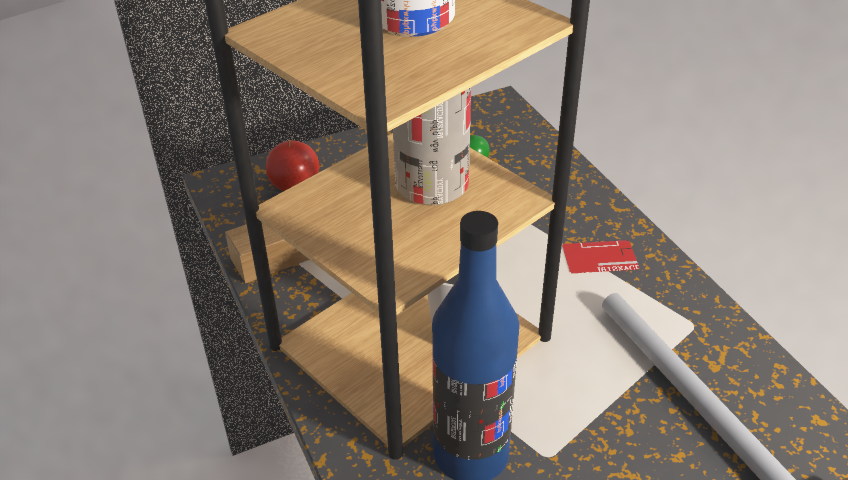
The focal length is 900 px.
The bottle at (474, 361) lies at roughly 76.2 centimeters from the camera.
A straight line from the spot at (607, 305) to the bottle at (474, 361) would be 32.0 centimeters long.
Taking depth into account, the card at (600, 256) and the spot at (845, 448) are 35.2 centimeters apart.
The card at (600, 256) is at a depth of 112.3 centimeters.
The real-world distance between the spot at (422, 374) and the spot at (75, 83) is approximately 268.4 centimeters.
The spot at (422, 374) appears at a camera distance of 97.5 centimeters.
